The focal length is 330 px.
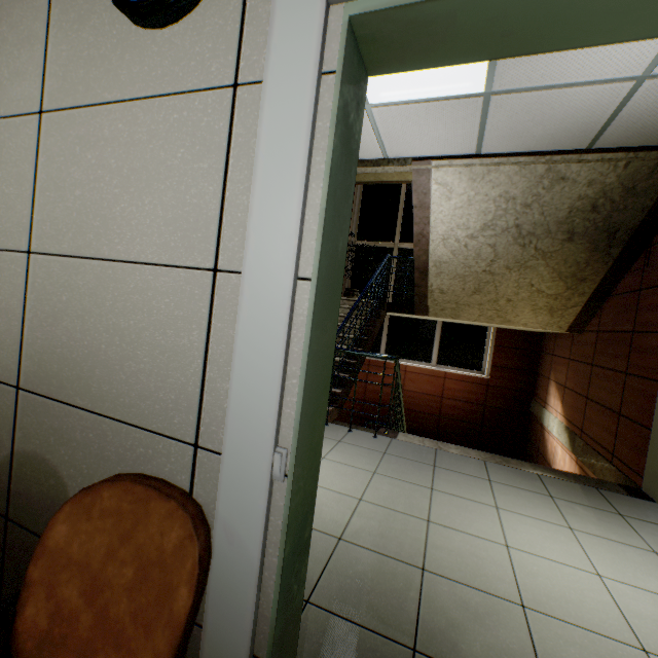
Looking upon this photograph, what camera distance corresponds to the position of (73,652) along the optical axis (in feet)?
2.34

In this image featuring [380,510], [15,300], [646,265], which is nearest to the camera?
[15,300]

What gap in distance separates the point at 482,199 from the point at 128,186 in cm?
404

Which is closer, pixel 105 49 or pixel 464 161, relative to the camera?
pixel 105 49

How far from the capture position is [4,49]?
1222 millimetres

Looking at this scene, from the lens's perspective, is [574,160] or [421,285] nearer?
[574,160]

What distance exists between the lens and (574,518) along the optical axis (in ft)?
8.56

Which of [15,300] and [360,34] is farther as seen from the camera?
[15,300]

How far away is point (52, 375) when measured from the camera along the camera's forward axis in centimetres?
113

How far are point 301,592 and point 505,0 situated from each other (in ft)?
5.19

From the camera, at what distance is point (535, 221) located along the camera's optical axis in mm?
4023

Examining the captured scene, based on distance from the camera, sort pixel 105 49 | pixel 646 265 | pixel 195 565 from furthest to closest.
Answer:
pixel 646 265 → pixel 105 49 → pixel 195 565

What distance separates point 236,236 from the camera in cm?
87

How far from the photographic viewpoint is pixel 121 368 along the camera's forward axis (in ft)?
3.33

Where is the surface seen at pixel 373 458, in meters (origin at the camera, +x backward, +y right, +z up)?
(-3.29, 0.45, -1.29)

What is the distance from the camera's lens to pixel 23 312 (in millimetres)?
1184

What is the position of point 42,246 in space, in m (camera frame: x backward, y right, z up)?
(-1.15, -1.00, 0.29)

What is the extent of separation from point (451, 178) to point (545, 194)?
104 cm

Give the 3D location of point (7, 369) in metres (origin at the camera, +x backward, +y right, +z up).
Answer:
(-1.21, -1.19, -0.15)

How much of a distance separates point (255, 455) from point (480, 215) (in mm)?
4324

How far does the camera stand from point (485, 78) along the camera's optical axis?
2.52 metres

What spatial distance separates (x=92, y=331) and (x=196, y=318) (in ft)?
1.39

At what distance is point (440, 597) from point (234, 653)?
129 centimetres
